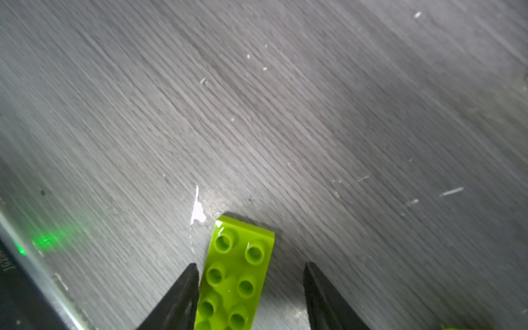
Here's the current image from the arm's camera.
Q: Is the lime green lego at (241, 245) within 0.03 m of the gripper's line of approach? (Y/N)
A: Y
